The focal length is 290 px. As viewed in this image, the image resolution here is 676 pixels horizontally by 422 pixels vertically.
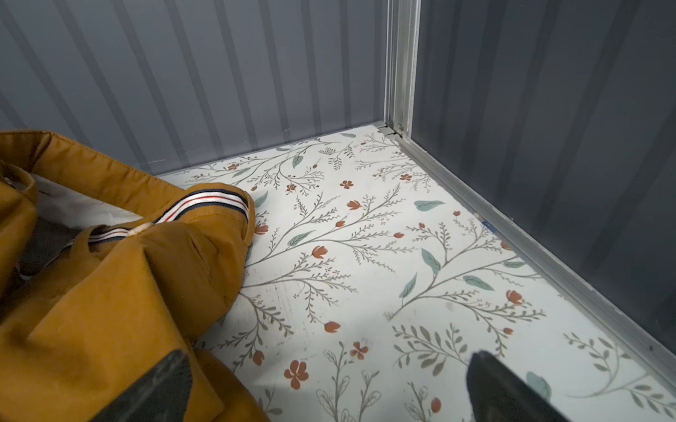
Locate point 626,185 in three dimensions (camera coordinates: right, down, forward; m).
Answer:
(0.242, -0.020, 0.246)

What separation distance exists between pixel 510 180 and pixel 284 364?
31.9 centimetres

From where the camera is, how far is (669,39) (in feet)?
0.657

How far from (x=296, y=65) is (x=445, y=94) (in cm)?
22.3

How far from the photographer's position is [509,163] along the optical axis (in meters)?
0.349

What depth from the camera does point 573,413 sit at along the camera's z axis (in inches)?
6.90

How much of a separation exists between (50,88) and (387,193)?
438mm

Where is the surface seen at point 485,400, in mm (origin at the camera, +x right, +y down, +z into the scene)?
(45, 54, 90)

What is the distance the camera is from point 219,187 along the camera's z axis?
27.4 cm

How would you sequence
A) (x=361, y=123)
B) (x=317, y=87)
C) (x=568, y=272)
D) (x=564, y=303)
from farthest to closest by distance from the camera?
1. (x=361, y=123)
2. (x=317, y=87)
3. (x=568, y=272)
4. (x=564, y=303)

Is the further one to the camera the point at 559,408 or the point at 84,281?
the point at 559,408

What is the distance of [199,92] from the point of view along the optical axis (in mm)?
404

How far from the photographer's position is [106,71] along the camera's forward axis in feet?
1.169

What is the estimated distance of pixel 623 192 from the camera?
0.820 ft

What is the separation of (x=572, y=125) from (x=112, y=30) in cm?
51.6

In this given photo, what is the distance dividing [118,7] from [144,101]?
10.3 centimetres

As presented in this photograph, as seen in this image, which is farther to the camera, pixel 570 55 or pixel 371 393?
pixel 570 55

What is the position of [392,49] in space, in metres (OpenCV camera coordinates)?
(0.086, -0.241, 0.453)

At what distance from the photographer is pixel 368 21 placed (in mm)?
427

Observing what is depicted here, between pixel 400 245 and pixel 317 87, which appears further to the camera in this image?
pixel 317 87

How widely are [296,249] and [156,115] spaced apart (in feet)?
0.970

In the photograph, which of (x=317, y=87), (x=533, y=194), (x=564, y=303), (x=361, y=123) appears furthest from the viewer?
(x=361, y=123)

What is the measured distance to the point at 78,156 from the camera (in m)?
0.268
